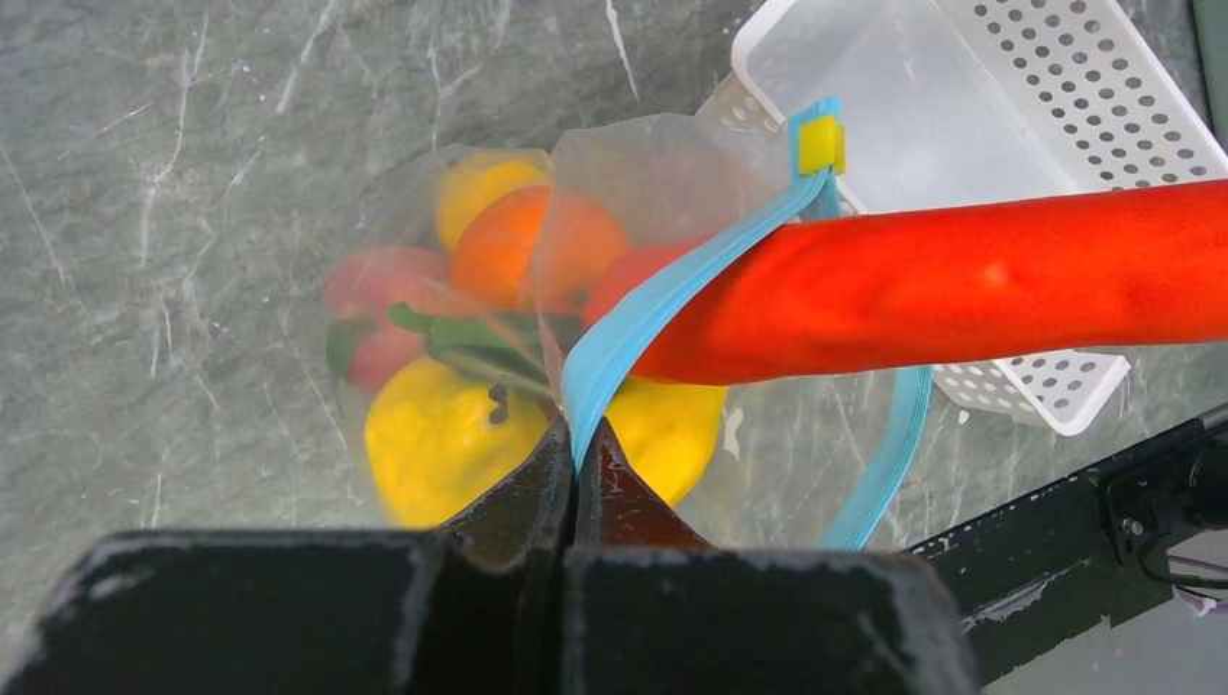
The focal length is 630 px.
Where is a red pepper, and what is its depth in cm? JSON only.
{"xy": [863, 293], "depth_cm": 11.8}
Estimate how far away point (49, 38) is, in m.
0.30
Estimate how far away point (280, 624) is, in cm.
3.1
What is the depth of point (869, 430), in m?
0.42
